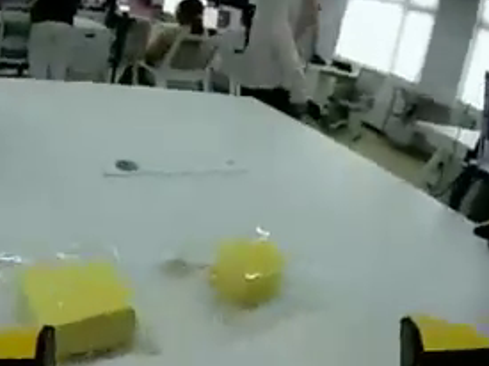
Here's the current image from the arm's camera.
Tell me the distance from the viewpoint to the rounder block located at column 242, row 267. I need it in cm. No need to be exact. 37 centimetres
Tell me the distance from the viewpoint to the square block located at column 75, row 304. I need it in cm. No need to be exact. 26 centimetres
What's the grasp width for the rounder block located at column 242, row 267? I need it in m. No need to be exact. 0.08 metres
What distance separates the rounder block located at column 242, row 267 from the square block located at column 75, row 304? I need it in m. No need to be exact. 0.18 metres
